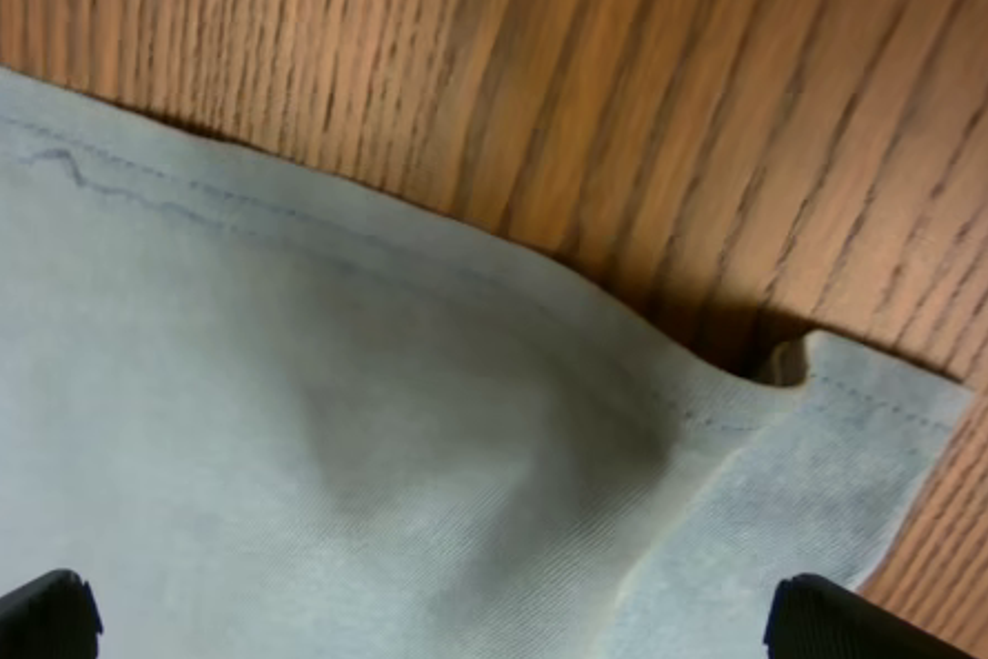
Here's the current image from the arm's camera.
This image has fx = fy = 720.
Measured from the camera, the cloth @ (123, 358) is 15.6 centimetres away.
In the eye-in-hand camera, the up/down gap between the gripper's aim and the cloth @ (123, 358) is 0.4 centimetres up.
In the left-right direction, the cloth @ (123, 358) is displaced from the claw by 6.7 centimetres to the left.
